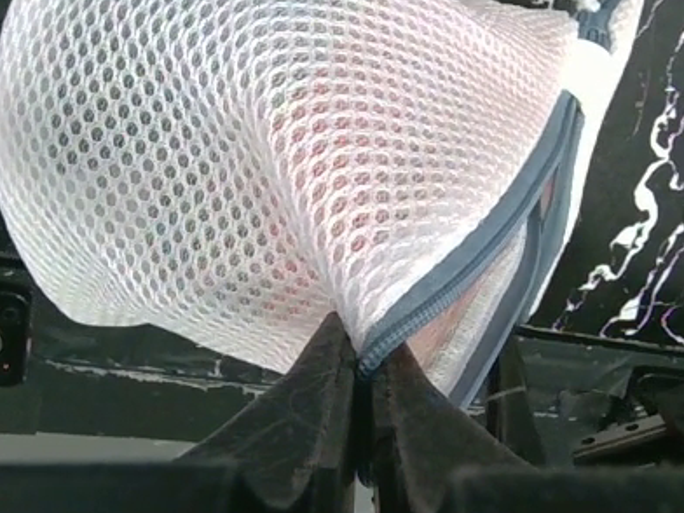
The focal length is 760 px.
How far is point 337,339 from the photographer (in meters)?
0.13

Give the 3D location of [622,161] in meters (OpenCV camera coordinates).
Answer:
(0.168, -0.057, 0.443)

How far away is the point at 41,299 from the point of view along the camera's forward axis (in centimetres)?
43.9

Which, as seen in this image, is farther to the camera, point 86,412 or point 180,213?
point 86,412

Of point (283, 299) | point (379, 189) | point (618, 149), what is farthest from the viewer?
point (618, 149)

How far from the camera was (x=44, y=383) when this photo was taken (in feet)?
1.53

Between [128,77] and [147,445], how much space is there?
410 mm

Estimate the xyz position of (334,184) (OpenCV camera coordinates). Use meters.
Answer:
(-0.001, -0.012, 0.125)

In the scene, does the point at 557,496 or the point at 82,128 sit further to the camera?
the point at 82,128

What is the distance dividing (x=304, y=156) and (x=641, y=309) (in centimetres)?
44.1

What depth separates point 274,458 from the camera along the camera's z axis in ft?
0.27

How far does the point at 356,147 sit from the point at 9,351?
0.39 m

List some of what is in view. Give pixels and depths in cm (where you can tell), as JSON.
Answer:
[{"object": "zipper", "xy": [410, 318], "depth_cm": 11.4}, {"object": "mesh", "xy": [379, 192]}]

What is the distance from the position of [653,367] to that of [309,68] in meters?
0.48

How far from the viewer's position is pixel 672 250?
0.49 meters

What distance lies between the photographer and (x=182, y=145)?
0.14 m

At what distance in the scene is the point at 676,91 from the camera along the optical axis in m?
0.42

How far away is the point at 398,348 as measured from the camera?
121mm
